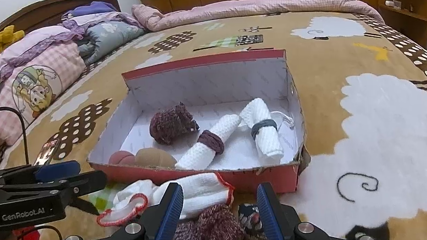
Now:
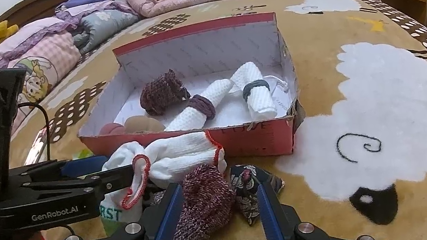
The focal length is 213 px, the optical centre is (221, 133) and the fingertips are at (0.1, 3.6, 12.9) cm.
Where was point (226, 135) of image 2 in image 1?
[236, 176]
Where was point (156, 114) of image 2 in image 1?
[165, 143]
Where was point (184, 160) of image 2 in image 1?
[198, 201]
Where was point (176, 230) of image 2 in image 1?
out of view
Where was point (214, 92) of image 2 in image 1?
[224, 128]
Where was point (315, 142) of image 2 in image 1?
[317, 181]
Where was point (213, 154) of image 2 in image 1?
[226, 196]
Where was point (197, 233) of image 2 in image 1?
out of view
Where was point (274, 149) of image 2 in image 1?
[279, 188]
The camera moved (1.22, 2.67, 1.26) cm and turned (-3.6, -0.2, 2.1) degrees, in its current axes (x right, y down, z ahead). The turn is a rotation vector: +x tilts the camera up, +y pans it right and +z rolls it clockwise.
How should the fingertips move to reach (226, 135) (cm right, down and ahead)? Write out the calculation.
In image 1: (236, 176)
Lens distortion: small
With the camera's turn undone = (236, 176) rotated by (3.6, 0.2, -2.1) degrees = (238, 162)
Parallax in y = 162 - 135 = 27 px
Pixels from centre = 162 - 133 = 29 px
Depth = (focal length · move down - pixels from centre · move ahead) / parallax = (213 · 2.67 - 29 · 1.26) / 27 = (568.71 - 36.54) / 27 = 532.17 / 27 = 19.7 cm
Right of the camera = (x - centre x) · depth / focal length = (226 - 221) · 19.7 / 213 = 0.5 cm
Down from the camera = (y - centre y) · depth / focal length = (135 - 133) · 19.7 / 213 = 0.2 cm
Offset = (right, down, depth) - fingertips = (0.5, 0.2, 19.7) - (0.1, 3.6, 12.9) = (0.4, -3.4, 6.8) cm
Between the fingers? no
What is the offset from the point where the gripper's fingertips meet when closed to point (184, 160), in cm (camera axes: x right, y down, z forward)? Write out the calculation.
In image 1: (198, 201)
Lens distortion: too large to triangulate
Depth by eye ≈ 18.0 cm
Right of the camera = (x - centre x) · depth / focal length = (184 - 221) · 18.0 / 213 = -3.1 cm
Down from the camera = (y - centre y) · depth / focal length = (160 - 133) · 18.0 / 213 = 2.3 cm
Offset = (right, down, depth) - fingertips = (-3.1, 2.3, 18.0) - (0.1, 3.6, 12.9) = (-3.2, -1.3, 5.1) cm
Between the fingers? no
